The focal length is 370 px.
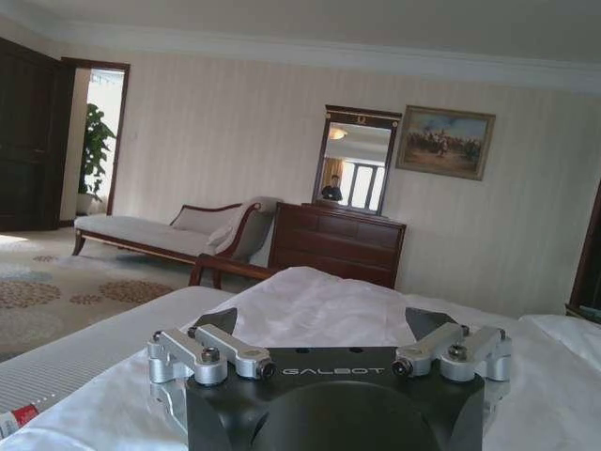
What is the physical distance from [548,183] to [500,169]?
1.392 ft

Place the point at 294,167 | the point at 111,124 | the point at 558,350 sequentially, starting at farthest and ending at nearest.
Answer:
1. the point at 111,124
2. the point at 294,167
3. the point at 558,350

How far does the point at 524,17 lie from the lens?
8.534 ft

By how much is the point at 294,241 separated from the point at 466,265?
161.9cm

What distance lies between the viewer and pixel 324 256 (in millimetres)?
3256

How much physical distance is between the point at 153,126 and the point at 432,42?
2925 mm

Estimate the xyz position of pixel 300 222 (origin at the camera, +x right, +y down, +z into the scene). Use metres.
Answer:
(-0.014, -0.073, 3.287)

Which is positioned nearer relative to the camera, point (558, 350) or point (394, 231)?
point (558, 350)

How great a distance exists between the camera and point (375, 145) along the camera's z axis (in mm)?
3526

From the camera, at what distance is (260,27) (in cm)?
348.3

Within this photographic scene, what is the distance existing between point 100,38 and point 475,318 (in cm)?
467.1

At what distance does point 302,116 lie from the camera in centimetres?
369.5

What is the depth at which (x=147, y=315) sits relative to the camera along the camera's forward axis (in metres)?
1.36

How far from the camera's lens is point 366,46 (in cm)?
348.6

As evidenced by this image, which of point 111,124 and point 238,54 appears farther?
point 111,124

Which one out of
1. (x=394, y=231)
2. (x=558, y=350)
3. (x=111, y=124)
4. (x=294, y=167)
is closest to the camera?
(x=558, y=350)

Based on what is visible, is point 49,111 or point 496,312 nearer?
point 496,312

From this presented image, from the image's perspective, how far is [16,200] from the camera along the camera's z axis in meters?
3.98

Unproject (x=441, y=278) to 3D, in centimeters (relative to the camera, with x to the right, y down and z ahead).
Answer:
(132.4, 45.4, 349.4)

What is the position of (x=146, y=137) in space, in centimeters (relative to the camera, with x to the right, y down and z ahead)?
(-170.1, -102.2, 406.6)

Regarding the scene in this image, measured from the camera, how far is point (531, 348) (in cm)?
117.3

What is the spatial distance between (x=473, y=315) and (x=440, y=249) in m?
2.08

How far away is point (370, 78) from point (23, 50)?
3566mm
